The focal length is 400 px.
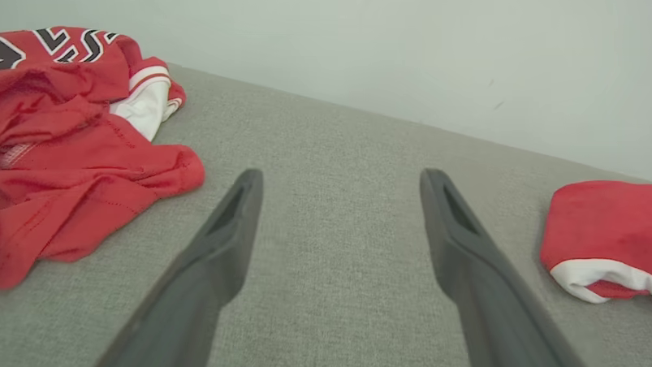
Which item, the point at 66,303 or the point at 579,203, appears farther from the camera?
the point at 579,203

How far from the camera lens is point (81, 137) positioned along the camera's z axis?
27.3 cm

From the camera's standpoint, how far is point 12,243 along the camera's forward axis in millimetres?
210

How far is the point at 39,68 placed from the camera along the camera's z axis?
273mm

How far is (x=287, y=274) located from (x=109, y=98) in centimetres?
20.1

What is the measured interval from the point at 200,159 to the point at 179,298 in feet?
0.83

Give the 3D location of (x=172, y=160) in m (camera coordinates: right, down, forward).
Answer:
(-0.106, -0.016, 0.280)

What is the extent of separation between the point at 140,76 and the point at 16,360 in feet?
0.70

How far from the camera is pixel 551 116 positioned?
2.176 ft

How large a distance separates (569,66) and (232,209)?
68.8 centimetres

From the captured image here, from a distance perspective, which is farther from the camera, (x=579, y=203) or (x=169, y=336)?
(x=579, y=203)

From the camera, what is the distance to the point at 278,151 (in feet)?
1.13

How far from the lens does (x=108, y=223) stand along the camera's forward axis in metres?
0.24

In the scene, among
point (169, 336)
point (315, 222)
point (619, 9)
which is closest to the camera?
point (169, 336)

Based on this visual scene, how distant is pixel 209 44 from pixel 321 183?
0.38 meters

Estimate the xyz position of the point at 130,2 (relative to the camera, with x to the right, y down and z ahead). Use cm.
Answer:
(-28.1, -25.8, 55.1)

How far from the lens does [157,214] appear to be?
0.26 meters

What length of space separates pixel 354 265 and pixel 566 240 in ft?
0.57

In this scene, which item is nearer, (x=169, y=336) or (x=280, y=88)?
(x=169, y=336)

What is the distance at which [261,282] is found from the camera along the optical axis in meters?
0.24

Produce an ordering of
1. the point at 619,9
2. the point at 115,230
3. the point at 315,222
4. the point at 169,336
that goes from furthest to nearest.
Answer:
1. the point at 619,9
2. the point at 315,222
3. the point at 115,230
4. the point at 169,336

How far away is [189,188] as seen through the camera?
276mm

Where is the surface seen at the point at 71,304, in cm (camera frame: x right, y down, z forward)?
(-12.9, 6.1, 21.0)
